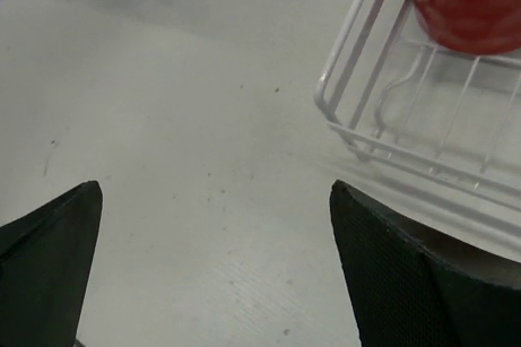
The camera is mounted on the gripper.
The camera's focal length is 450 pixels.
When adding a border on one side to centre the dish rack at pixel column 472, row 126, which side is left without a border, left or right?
left
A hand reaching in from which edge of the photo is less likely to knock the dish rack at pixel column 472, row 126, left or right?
left
